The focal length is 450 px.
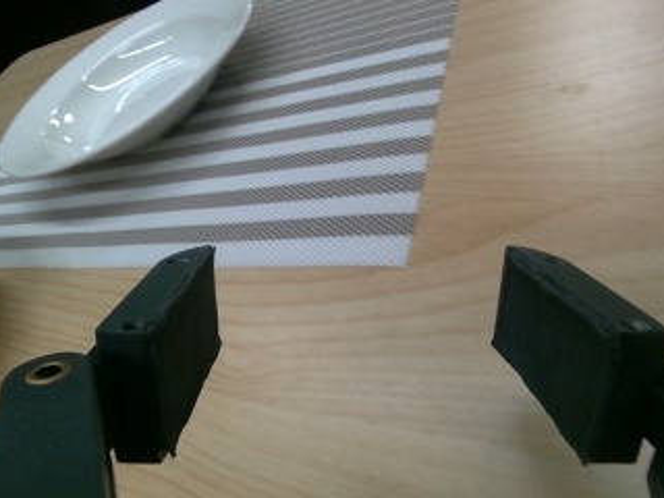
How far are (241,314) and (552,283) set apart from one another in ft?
0.43

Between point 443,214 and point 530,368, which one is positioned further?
point 443,214

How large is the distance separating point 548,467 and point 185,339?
0.10 m

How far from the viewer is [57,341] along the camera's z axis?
0.728ft

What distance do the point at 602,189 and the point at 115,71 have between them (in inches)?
14.71

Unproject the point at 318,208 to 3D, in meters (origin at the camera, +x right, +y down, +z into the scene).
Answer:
(-0.006, -0.018, 0.204)

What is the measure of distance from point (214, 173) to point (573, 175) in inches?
7.09

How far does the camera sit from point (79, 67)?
37.3cm

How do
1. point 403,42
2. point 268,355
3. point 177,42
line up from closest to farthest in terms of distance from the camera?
point 268,355 < point 403,42 < point 177,42

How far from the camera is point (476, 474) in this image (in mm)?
120

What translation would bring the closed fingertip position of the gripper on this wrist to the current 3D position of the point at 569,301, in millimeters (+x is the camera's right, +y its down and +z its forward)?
(33, 2, -37)

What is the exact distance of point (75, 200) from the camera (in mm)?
303

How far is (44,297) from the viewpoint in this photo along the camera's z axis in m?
0.25

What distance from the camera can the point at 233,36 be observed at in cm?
27.0

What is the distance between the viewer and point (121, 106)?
14.28 inches

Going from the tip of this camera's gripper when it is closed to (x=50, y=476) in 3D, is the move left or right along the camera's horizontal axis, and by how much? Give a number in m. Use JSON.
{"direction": "left", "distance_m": 0.036}

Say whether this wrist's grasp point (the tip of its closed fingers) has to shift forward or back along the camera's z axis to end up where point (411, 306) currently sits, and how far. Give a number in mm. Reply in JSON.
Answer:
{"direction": "forward", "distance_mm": 44}

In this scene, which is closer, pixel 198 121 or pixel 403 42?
pixel 403 42

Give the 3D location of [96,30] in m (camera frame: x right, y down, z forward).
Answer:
(-0.303, -0.281, 0.567)

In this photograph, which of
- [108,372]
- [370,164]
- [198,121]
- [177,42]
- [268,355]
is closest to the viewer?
[108,372]

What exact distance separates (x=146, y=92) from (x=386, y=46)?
20.4 cm

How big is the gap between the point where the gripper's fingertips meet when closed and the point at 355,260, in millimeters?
66

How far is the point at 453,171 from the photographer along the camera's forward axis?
186 millimetres

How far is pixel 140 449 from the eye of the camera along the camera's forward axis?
0.07 metres

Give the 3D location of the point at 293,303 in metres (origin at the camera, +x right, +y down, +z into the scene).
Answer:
(-0.015, 0.022, 0.178)

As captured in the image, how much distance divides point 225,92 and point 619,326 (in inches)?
11.73
